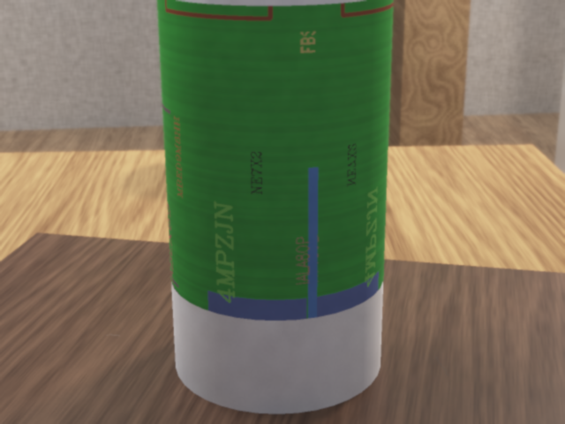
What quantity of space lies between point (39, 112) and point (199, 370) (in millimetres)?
3063

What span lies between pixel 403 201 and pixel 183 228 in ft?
0.88

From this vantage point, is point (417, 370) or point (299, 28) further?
point (417, 370)

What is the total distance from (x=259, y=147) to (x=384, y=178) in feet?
0.19

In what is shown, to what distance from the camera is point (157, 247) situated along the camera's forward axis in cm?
51.6

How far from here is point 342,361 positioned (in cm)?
35.6

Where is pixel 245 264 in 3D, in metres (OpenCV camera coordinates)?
(-0.013, 0.019, 0.335)

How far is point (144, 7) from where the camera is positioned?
319.7 centimetres

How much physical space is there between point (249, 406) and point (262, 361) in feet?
0.07

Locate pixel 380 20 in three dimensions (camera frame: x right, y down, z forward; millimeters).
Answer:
(34, -67, 324)

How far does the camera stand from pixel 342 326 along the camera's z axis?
0.35 meters

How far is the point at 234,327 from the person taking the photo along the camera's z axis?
1.134 feet

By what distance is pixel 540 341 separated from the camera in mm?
409

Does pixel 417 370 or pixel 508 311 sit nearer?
pixel 417 370

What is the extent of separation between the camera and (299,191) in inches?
12.79

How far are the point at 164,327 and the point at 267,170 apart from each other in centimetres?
13.3

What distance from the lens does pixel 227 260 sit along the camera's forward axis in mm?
337

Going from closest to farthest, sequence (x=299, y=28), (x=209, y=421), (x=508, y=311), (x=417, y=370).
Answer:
(x=299, y=28) → (x=209, y=421) → (x=417, y=370) → (x=508, y=311)

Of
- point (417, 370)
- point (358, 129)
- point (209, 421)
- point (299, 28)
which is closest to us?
point (299, 28)

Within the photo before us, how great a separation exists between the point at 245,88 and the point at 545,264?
9.68 inches

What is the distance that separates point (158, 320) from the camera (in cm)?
43.1

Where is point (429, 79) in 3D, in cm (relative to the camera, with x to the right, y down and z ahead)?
(29.4, -26.4, 183.5)
